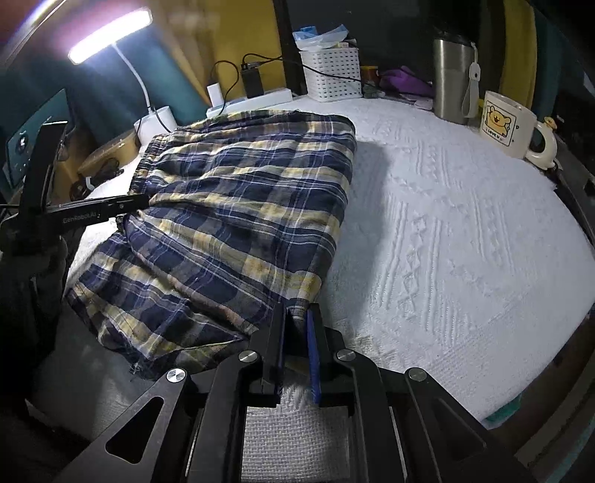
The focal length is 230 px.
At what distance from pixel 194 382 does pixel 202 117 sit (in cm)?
54.8

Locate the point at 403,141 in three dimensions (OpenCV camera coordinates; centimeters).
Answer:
(13.7, -14.3, 24.3)

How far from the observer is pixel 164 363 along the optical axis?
0.354 ft

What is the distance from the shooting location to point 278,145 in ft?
0.66

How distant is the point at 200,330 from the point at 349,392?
0.09 metres

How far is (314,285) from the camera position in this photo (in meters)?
0.12

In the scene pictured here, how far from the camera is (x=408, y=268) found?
5.50 inches

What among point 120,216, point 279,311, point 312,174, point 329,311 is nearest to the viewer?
point 279,311

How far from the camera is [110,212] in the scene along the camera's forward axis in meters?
0.17

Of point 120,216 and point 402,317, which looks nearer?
point 402,317

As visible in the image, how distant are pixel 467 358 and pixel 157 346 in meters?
0.18

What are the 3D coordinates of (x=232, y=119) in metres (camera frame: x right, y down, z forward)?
(-0.074, -0.157, 0.227)

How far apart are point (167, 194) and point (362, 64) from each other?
0.51 m

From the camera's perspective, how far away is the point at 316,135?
0.21 m

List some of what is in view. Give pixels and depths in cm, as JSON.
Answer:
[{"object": "navy-and-yellow plaid cotton pants", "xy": [245, 216], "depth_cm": 15.2}, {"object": "white textured tablecloth", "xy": [446, 242], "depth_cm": 14.5}]

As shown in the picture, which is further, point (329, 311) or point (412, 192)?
point (412, 192)

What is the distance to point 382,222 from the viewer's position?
16.7 centimetres

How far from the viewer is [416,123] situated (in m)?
0.28
